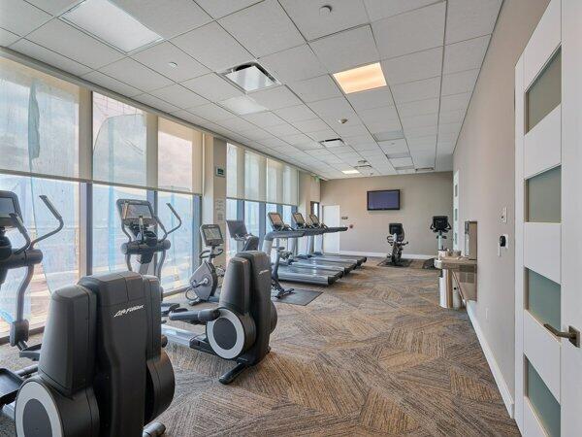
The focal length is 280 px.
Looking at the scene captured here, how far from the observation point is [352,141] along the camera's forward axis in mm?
6203

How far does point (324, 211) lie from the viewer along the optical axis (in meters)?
11.9

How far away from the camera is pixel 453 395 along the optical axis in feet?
7.23

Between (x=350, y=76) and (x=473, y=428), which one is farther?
(x=350, y=76)

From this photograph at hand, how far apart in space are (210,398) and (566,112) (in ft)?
8.78

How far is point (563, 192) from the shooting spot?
1124 mm

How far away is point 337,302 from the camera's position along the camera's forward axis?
4.71 metres

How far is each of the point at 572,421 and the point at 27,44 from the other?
4.72 metres

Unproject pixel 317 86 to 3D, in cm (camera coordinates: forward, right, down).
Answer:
(373, 35, -172)

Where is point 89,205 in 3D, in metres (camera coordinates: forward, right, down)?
(3.89, -2.75, -0.18)

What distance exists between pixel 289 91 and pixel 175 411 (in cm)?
369

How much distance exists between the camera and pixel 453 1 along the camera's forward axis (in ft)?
7.46

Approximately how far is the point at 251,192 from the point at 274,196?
53.1 inches

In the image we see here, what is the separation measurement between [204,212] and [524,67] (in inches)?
206

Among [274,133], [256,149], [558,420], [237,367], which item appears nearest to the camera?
[558,420]

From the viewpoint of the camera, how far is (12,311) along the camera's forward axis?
317cm

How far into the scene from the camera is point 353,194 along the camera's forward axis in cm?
1130

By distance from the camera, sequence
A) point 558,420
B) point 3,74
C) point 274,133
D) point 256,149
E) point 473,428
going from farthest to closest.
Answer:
point 256,149, point 274,133, point 3,74, point 473,428, point 558,420

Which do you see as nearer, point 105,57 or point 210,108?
point 105,57

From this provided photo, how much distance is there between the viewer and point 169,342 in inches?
120

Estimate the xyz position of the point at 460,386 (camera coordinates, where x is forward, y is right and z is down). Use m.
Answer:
(2.33, 1.39, 1.37)

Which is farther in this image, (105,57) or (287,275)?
(287,275)

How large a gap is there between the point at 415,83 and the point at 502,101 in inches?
62.0
